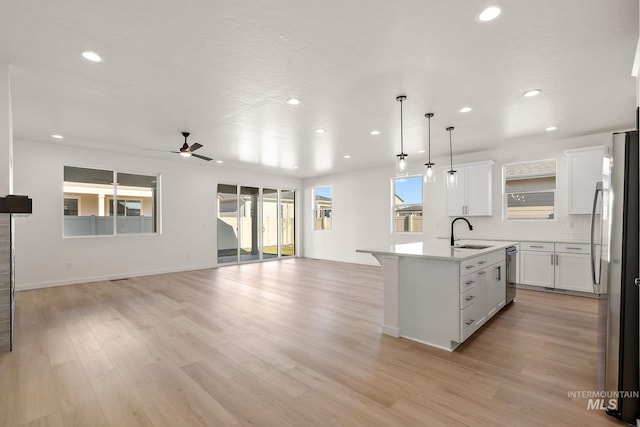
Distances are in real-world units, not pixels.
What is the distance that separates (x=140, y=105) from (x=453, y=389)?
449 centimetres

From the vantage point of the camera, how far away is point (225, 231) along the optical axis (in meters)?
8.41

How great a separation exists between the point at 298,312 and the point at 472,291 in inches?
85.4

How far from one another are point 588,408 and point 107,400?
10.9 ft

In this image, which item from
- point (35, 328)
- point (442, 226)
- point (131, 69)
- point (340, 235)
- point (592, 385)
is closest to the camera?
point (592, 385)

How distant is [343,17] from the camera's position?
2.13 meters

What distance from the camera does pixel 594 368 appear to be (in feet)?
8.41

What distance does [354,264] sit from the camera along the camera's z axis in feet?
27.8

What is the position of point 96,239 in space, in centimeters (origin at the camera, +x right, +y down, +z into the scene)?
(-461, 54, 621)

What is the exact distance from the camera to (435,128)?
4754 mm

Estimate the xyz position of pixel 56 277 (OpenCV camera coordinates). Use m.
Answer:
(-5.00, 1.22, 5.71)

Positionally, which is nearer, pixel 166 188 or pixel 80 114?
pixel 80 114

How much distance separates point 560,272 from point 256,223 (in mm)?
7198

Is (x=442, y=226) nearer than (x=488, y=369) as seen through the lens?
No

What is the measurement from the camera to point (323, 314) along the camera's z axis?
13.1 feet

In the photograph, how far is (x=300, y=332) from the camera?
11.1 ft

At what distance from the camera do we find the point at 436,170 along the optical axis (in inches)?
276

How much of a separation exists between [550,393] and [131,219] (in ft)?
24.8

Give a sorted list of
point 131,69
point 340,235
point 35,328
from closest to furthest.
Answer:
1. point 131,69
2. point 35,328
3. point 340,235

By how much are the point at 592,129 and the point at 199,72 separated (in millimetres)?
5879

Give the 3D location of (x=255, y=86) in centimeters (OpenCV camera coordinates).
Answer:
(-69, -137, 324)

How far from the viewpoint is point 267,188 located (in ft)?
30.6

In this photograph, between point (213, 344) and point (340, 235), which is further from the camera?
point (340, 235)
